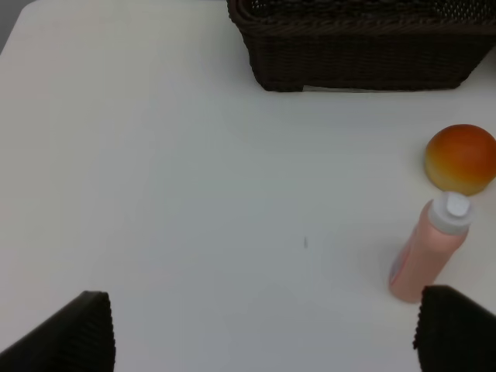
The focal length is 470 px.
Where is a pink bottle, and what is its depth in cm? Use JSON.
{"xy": [428, 248], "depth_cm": 31.6}
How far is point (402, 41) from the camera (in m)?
0.47
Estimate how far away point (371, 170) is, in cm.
47.7
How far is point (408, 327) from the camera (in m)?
0.38
